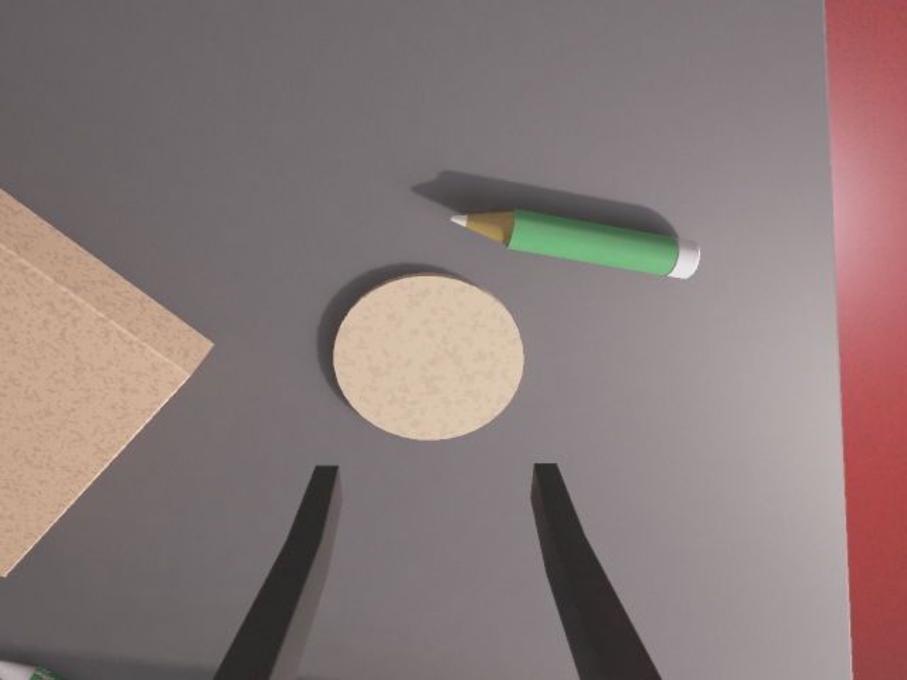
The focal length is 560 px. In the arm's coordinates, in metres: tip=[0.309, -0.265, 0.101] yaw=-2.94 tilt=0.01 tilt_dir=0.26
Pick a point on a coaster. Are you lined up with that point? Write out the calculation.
Coaster: at (428, 356)
Where the gripper would land: (439, 336)
Error right in the image: about -0.004 m
Error up in the image: about -0.010 m
Image right, in the arm's axes = (cos(yaw), sin(yaw)) = (cos(-2.94), sin(-2.94)) = (-0.980, -0.200)
Image up, in the arm's axes = (-sin(yaw), cos(yaw)) = (0.200, -0.980)
Move = error right * image right + error up * image up = -0.004 * (-0.980, -0.200) + (-0.010) * (0.200, -0.980) = (0.002, 0.011) m
Target = tip + move = (0.309, -0.265) + (0.002, 0.011) = (0.311, -0.254) m
Length of the move = sqrt(0.002^2 + 0.011^2) = 0.011 m
Lined up (within 0.02 m)? 0.011 < 0.02, so yes
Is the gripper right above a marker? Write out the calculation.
Marker: at (587, 241)
Where the gripper would land: (439, 336)
Error right in the image: about 0.058 m
Error up in the image: about 0.047 m
Image right, in the arm's axes = (cos(yaw), sin(yaw)) = (cos(-2.94), sin(-2.94)) = (-0.980, -0.200)
Image up, in the arm's axes = (-sin(yaw), cos(yaw)) = (0.200, -0.980)
Move = error right * image right + error up * image up = 0.058 * (-0.980, -0.200) + 0.047 * (0.200, -0.980) = (-0.047, -0.058) m
Target = tip + move = (0.309, -0.265) + (-0.047, -0.058) = (0.262, -0.323) m
Length of the move = sqrt((-0.047)^2 + (-0.058)^2) = 0.075 m
Lined up (within 0.02 m)? 0.075 >= 0.02, so no
